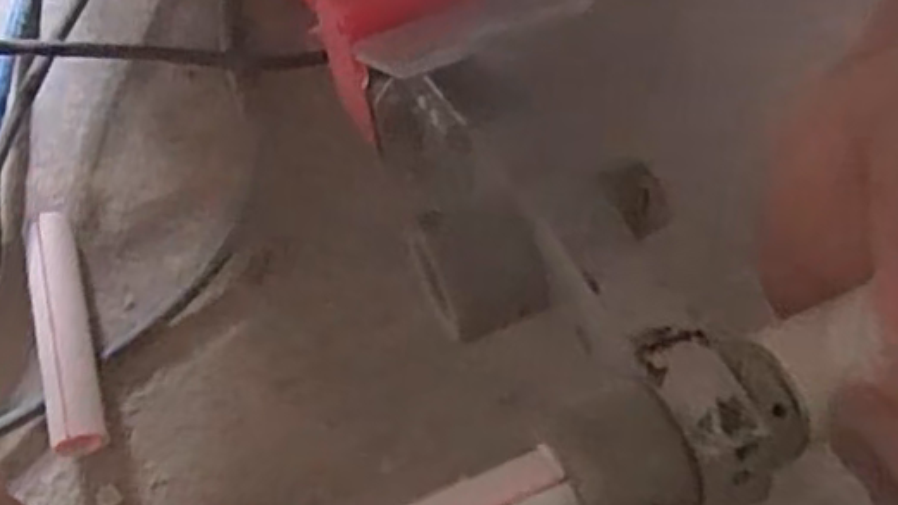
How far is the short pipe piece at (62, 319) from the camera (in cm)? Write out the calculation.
Edge pixels: (47, 211), (81, 455)
Physical size ≈ 9.6 cm
Apparent size = √((81 − 47)² + (455 − 211)²) = 246 px
Focal length ≈ 1020 px
Depth = focal length × physical size / apparent size = 1020 × 9.6 / 246 = 39.8 cm
